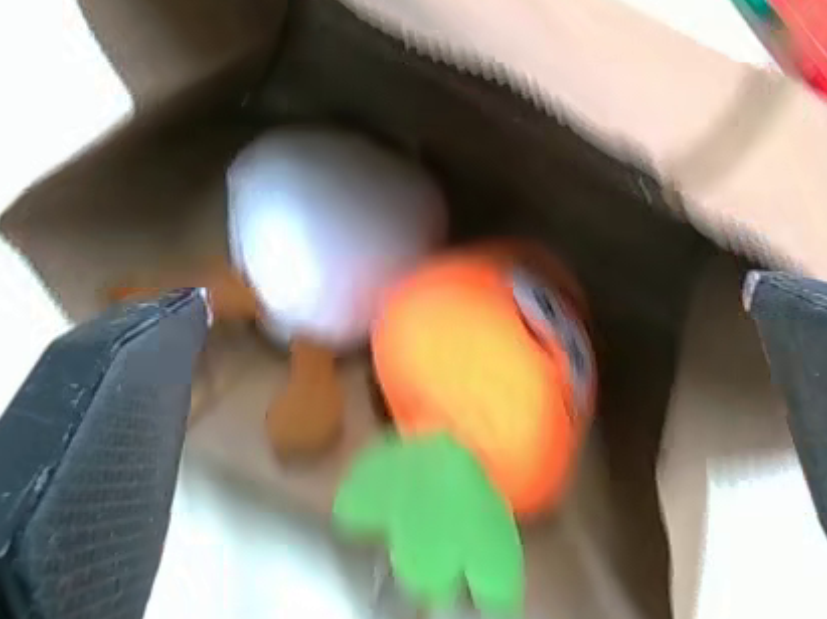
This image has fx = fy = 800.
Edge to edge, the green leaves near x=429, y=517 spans 0.028 m.
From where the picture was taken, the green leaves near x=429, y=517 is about 0.170 m away.
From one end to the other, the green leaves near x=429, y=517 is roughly 0.047 m.
